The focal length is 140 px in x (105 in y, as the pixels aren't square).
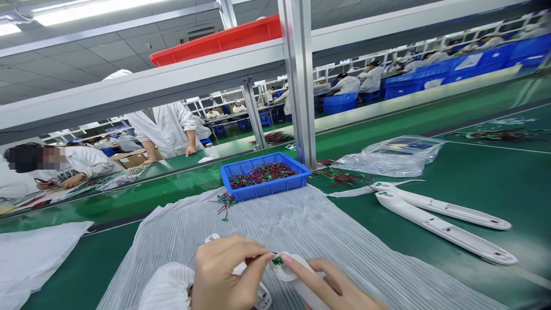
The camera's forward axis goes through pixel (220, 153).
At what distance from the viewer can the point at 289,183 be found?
1.280 ft

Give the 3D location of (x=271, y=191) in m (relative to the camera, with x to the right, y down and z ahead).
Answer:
(0.150, 0.150, 0.400)

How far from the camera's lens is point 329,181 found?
15.66 inches

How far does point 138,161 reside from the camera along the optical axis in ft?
6.753

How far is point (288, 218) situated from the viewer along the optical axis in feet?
1.032

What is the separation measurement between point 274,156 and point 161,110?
2.789 feet

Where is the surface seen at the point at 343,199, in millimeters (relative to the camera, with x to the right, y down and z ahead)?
(300, 150, 329)

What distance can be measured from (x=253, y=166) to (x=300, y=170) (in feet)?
0.525

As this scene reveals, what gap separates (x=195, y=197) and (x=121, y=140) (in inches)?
174.31

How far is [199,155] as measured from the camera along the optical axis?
3.469 ft

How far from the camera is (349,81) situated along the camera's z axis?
10.989ft

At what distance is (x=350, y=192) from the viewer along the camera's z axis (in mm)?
335

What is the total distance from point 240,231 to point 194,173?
938 millimetres

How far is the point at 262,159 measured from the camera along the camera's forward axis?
1.713 ft

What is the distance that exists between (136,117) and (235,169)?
2.971ft

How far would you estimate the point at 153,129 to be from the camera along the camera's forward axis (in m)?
1.008

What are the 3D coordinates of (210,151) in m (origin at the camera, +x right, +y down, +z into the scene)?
(-0.057, -0.015, 0.795)

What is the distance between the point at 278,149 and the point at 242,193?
49.6cm
